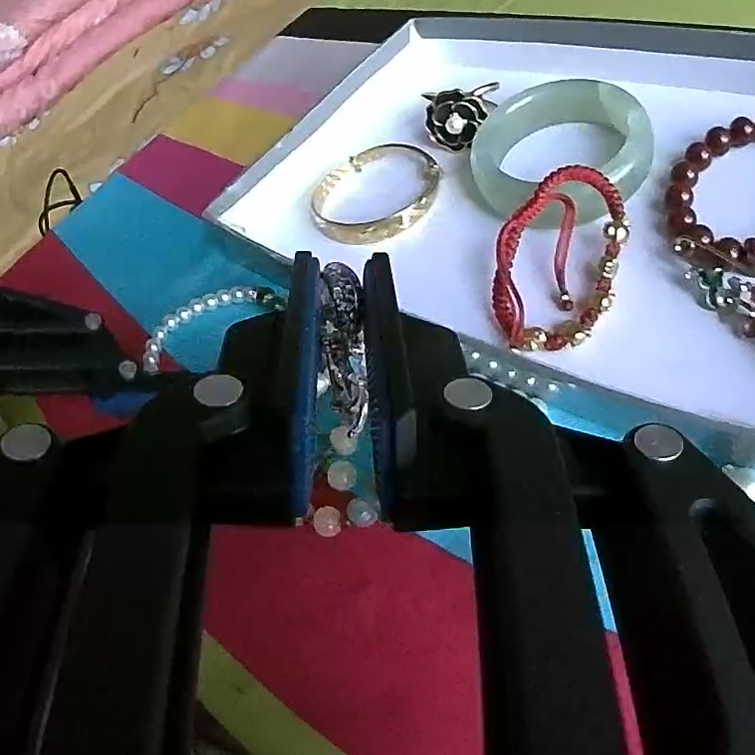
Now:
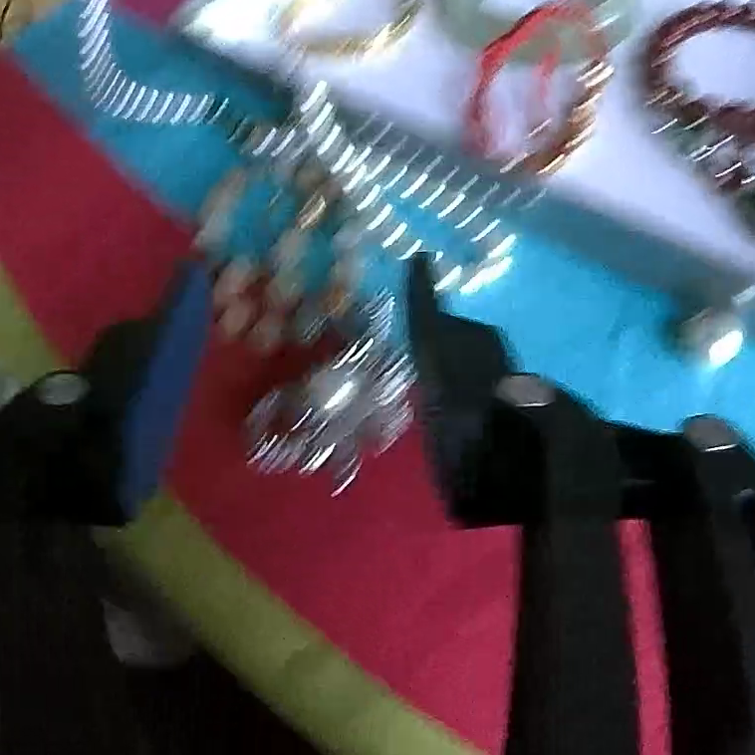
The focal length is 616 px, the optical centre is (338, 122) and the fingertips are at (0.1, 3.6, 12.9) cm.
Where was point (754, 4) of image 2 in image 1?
out of view
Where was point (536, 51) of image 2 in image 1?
[556, 214]
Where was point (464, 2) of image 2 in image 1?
[485, 162]
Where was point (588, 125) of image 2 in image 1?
[610, 288]
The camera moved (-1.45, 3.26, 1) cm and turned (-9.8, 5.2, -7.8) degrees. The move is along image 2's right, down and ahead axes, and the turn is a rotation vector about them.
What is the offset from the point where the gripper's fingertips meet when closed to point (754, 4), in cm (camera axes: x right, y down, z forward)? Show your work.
In image 1: out of view, so can't triangulate
Depth by eye ≈ 20.9 cm
Right of the camera ≈ 17.3 cm
Down from the camera ≈ -4.9 cm
Offset = (right, down, depth) − fingertips = (17.3, -4.9, 20.9) − (0.1, 3.6, 12.9) = (17.2, -8.5, 8.0) cm
Would the fingertips close on that exact spot? no
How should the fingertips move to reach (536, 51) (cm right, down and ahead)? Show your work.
In image 1: (556, 214)
Lens distortion: too large to triangulate
Depth by eye ≈ 21.9 cm
Right of the camera ≈ 7.3 cm
Down from the camera ≈ -2.6 cm
Offset = (right, down, depth) − fingertips = (7.3, -2.6, 21.9) − (0.1, 3.6, 12.9) = (7.2, -6.2, 9.0) cm
Would the fingertips close on that exact spot? no
